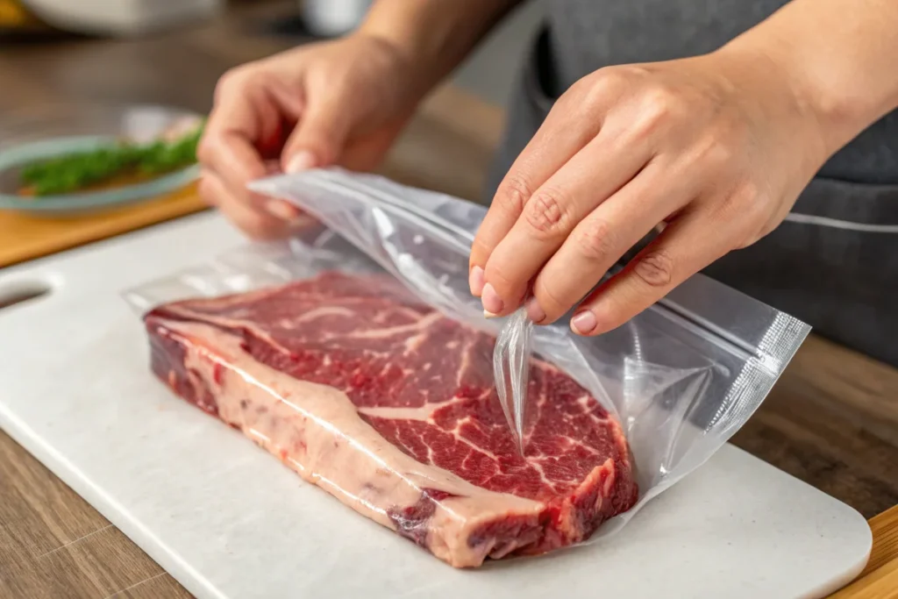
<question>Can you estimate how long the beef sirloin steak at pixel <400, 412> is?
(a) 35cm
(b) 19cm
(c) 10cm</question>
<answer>(b)</answer>
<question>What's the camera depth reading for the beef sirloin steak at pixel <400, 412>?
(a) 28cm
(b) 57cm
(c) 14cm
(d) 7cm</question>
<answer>(b)</answer>
